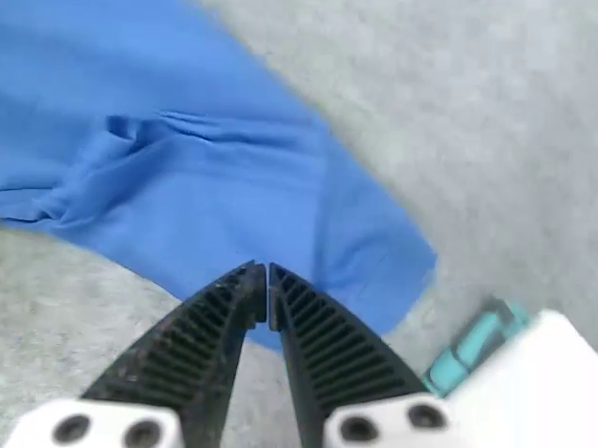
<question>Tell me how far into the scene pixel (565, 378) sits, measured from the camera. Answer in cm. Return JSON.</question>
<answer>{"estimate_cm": 21.2}</answer>
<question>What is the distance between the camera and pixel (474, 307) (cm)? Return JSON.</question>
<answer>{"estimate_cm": 24.7}</answer>
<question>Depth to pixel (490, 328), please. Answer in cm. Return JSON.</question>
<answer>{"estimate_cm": 23.6}</answer>
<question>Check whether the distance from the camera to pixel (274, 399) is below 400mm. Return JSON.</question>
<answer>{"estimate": true}</answer>
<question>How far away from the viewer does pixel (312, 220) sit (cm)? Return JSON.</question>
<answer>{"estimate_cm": 20.2}</answer>
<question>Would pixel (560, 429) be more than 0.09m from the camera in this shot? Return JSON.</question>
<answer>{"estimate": true}</answer>
